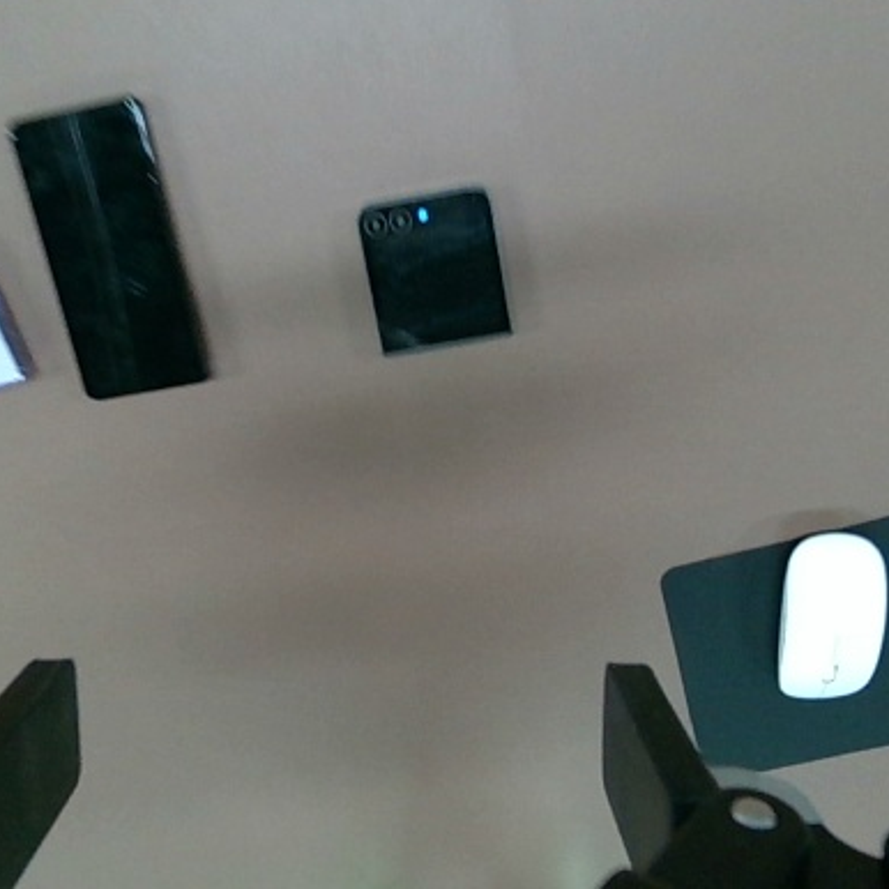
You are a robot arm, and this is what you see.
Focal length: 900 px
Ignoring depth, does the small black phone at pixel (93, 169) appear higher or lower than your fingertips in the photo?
Higher.

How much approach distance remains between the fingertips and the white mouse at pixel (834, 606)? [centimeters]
34.3 centimeters.

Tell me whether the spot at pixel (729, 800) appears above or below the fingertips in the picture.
Below.

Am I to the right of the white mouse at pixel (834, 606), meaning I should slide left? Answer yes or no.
No.

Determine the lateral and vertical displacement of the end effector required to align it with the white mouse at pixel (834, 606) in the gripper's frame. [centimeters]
Right by 26.3 centimeters, down by 12.0 centimeters.

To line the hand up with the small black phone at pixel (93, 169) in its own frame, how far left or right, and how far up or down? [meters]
Left by 0.150 meters, up by 0.128 meters.

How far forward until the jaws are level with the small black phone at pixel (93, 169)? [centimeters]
31.4 centimeters.

